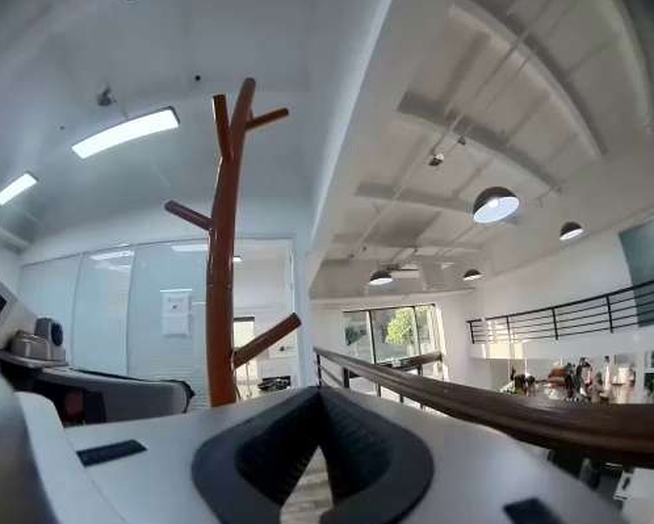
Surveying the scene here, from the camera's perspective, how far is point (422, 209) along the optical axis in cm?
370.0

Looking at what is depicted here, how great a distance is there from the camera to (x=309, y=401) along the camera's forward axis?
0.281 ft

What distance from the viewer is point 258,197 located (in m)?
2.492

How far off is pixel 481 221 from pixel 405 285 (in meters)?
3.805

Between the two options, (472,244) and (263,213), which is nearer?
(263,213)

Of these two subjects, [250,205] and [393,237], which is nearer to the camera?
[250,205]

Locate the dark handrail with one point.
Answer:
(528, 411)

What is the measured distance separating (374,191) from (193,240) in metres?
2.814

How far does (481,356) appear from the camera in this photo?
15.419 ft

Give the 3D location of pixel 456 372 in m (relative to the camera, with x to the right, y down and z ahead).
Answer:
(4.025, 3.255, 4.893)

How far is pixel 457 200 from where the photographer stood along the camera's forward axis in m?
3.573

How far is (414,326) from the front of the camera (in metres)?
5.589

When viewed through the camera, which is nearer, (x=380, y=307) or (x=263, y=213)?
(x=263, y=213)

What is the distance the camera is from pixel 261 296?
415.1 cm

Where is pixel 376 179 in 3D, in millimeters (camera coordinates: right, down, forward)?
(805, -1371, 3169)

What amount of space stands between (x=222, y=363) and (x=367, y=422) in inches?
6.92

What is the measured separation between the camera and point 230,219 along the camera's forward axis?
24.2cm

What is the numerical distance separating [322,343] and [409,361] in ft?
8.976
